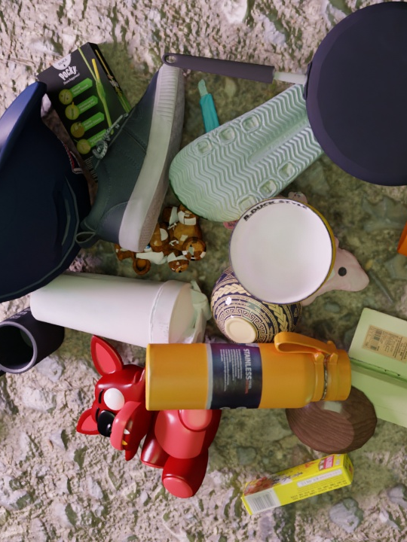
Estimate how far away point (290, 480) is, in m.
0.892
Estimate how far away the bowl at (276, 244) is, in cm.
77.1
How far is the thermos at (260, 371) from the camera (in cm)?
78.9
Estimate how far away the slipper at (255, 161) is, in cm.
79.9
